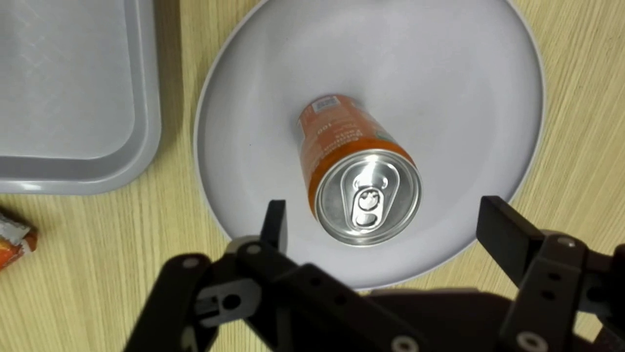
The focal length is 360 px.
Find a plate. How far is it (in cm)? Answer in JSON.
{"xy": [432, 59], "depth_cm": 25.3}
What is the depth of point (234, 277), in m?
0.105
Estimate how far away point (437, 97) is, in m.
0.267
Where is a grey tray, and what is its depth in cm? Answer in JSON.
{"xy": [81, 110], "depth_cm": 23.3}
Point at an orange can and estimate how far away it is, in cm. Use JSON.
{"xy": [359, 169], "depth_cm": 16.7}
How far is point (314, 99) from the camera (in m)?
0.254
